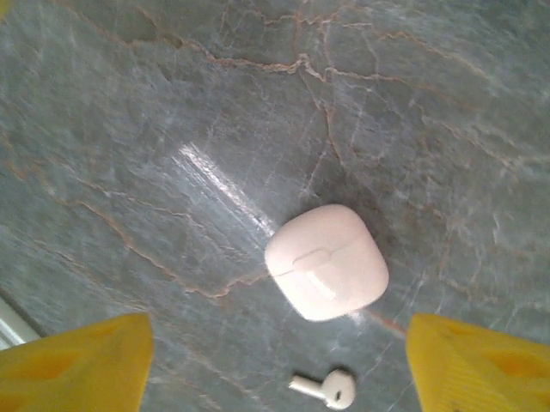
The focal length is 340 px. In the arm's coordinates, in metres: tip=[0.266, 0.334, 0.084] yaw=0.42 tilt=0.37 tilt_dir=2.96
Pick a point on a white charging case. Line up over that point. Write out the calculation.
White charging case: at (326, 262)
Going straight down, the gripper lands at: (311, 268)
Gap right in the picture ≈ 0.006 m
Gap up in the picture ≈ 0.004 m
Picture right, in the arm's axes = (cos(yaw), sin(yaw)) = (cos(0.42), sin(0.42)) = (0.913, 0.408)
Picture up, in the arm's axes = (-sin(yaw), cos(yaw)) = (-0.408, 0.913)
Move = gap right · picture right + gap up · picture up = 0.006 · (0.913, 0.408) + 0.004 · (-0.408, 0.913) = (0.004, 0.006) m
New position = tip + move = (0.266, 0.334) + (0.004, 0.006) = (0.270, 0.340) m
Length of the move = √(0.004² + 0.006²) = 0.007 m
Lined up to begin with (within 0.02 m)? 0.007 < 0.02, so yes
